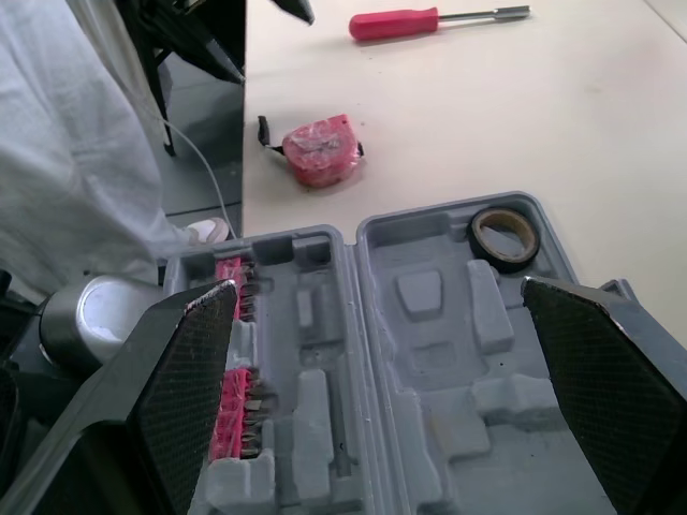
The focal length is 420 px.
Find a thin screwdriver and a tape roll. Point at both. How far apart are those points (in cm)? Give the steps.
Thin screwdriver: pixel (406, 21), depth ≈ 41.0 cm
Tape roll: pixel (495, 217), depth ≈ 27.5 cm
Gap in the image plane ≈ 20.8 cm
Depth gap = 41.0 - 27.5 = 13.5 cm
Straight-line distance = √(gap in the image plane² + depth gap²) = √(20.8² + 13.5²) = 24.8 cm
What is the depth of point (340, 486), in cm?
20.5
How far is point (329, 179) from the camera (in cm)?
32.6
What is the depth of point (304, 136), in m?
0.34
